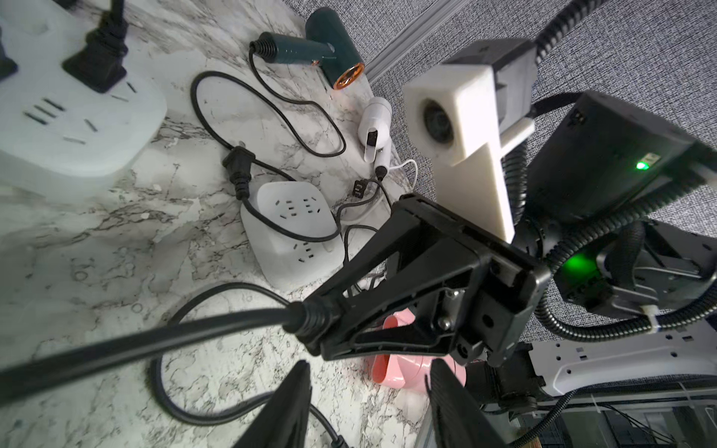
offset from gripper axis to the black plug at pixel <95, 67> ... 15.0 centimeters left, 10.0 centimeters up
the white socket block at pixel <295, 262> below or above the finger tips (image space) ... above
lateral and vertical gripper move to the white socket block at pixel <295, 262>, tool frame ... 6.2 centimeters left, 3.7 centimeters down
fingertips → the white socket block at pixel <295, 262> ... 14.2 centimeters
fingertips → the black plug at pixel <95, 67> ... 20.6 centimeters
